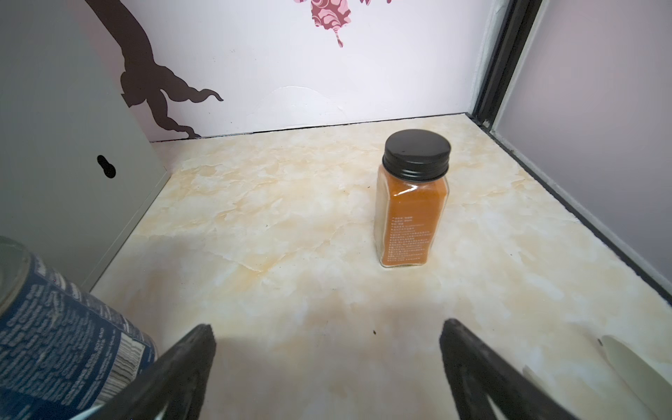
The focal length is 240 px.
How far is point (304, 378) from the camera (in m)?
0.160
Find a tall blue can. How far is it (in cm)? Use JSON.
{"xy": [75, 352], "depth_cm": 11.9}
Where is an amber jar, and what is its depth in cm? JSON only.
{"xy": [411, 190], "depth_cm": 15.7}
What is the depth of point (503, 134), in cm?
42.6
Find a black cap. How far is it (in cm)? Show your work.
Location: (416, 149)
Opposite edges: (384, 151), (448, 159)
Span in pixels = sqrt((448 - 384)^2 + (159 - 151)^2) = 64 px
True span ≈ 3.9 cm
Distance from the camera = focal length * true span / span in pixels = 240 * 3.9 / 64 = 14.6 cm
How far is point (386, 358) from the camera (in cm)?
16.4
